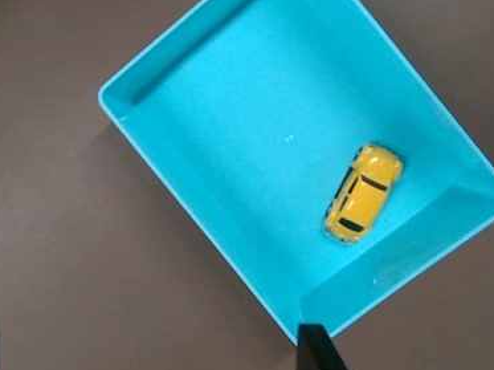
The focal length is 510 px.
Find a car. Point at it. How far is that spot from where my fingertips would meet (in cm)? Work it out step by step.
Where the fingertips would meet: pixel (152, 334), depth: about 16.4 cm
Car: pixel (362, 191), depth: about 53.0 cm
Forward = object depth - fingertip depth = 53.0 - 16.4 = 36.6 cm
Right of the fingertips: about 19.3 cm
Down from the fingertips: about -1.5 cm
Total distance = sqrt(forward^2 + right^2 + down^2) = sqrt(36.6^2 + 19.3^2 + (-1.5)^2) = 41.4 cm
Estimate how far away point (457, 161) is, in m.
0.519
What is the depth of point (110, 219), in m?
0.597
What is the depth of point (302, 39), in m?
0.557
